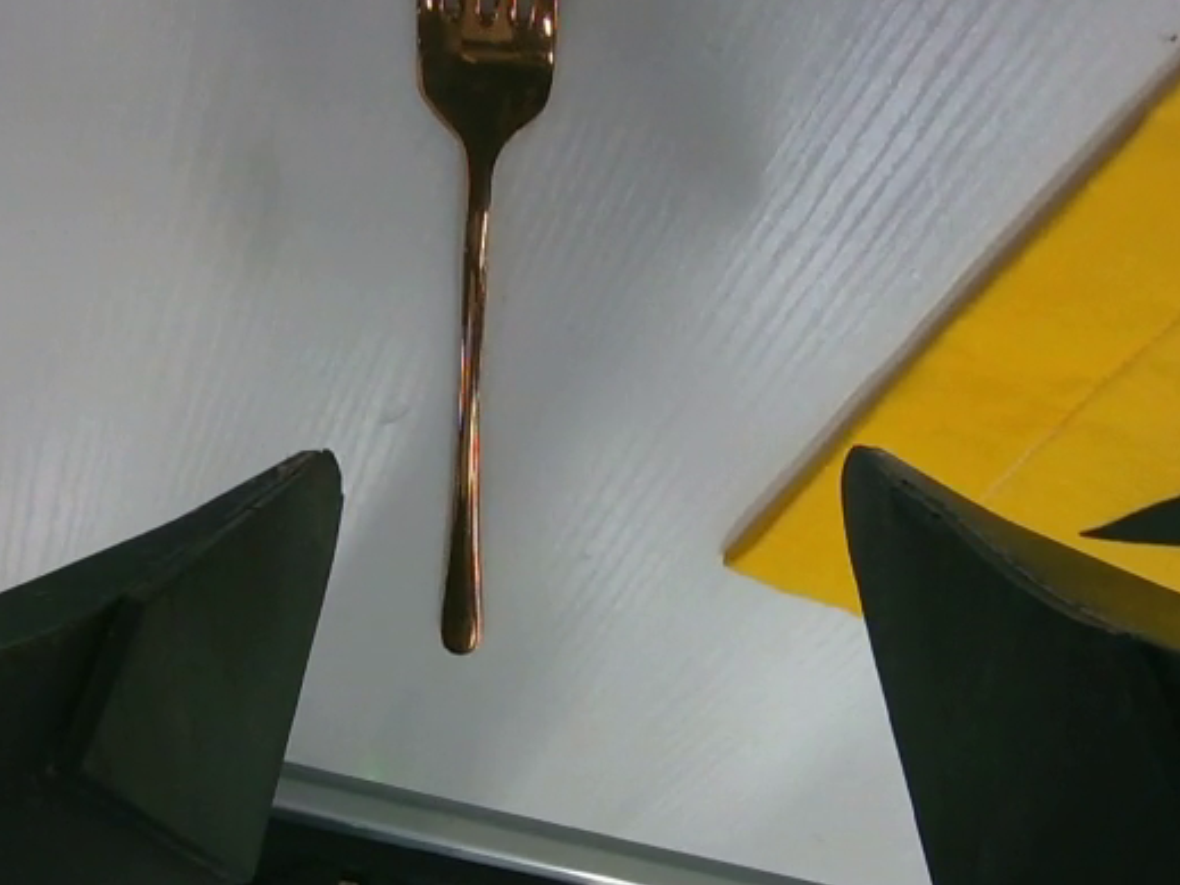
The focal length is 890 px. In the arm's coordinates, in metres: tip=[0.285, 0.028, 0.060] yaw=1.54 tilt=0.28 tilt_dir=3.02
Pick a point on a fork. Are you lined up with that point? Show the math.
Fork: pixel (469, 267)
Going straight down, the gripper lands at: (584, 327)
Gap right in the picture ≈ -0.022 m
Gap up in the picture ≈ 0.015 m
Picture right, in the arm's axes = (cos(yaw), sin(yaw)) = (cos(1.54), sin(1.54)) = (0.031, 1.000)
Picture up, in the arm's axes = (-sin(yaw), cos(yaw)) = (-1.000, 0.031)
Move = gap right × picture right + gap up × picture up = -0.022 × (0.031, 1.000) + 0.015 × (-1.000, 0.031) = (-0.016, -0.022) m
Target = tip + move = (0.285, 0.028) + (-0.016, -0.022) = (0.269, 0.006) m
Length of the move = √((-0.016)² + (-0.022)²) = 0.027 m
Lined up (within 0.02 m)? 0.027 ≥ 0.02, so no
